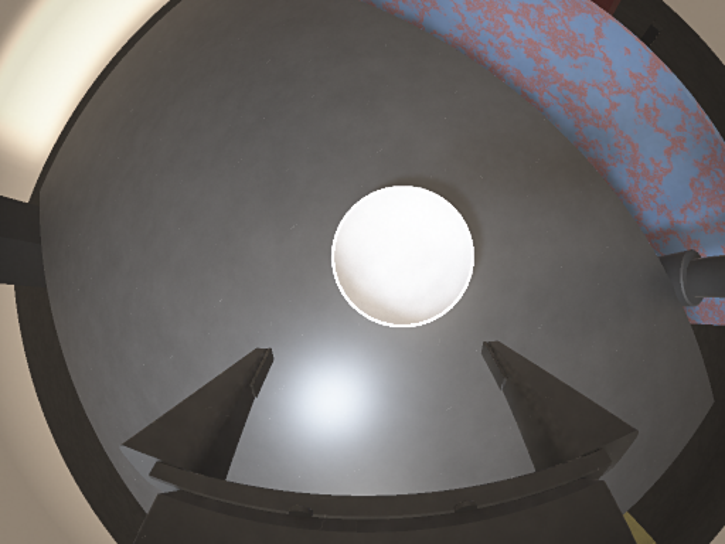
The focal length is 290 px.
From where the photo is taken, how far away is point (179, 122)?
1.446 feet

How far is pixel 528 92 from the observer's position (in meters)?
0.511

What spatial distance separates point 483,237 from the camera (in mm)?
326

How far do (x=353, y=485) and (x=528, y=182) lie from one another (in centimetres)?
46.8

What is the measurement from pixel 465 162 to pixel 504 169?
2.11 inches

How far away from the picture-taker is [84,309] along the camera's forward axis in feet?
1.513

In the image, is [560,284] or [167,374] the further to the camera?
[167,374]

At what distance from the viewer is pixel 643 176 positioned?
0.370 metres

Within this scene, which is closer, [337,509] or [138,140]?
[337,509]

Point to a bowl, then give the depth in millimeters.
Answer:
(402,257), 337 millimeters

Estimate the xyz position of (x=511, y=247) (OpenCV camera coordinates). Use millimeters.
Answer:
(181, -30, 318)

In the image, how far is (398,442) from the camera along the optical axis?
0.321 metres

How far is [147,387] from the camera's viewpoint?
40.1 centimetres

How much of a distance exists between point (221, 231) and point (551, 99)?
71.0 cm

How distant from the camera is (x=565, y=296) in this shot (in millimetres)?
300

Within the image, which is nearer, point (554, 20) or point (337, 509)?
point (337, 509)

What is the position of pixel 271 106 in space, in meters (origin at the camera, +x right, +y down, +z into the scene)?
(-0.147, -0.265, 0.399)

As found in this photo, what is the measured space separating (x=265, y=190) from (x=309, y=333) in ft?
0.679
